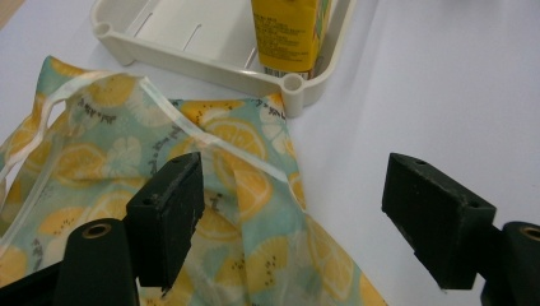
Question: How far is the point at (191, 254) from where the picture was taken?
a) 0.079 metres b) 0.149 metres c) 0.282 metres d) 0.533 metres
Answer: b

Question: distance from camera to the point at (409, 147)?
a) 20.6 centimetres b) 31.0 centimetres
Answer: a

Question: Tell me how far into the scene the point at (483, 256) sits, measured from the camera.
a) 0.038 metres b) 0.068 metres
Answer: b

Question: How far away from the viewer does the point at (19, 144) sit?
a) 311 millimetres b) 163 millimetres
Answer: b

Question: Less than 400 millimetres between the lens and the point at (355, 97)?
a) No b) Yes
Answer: b

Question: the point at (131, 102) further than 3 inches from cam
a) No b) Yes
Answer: b

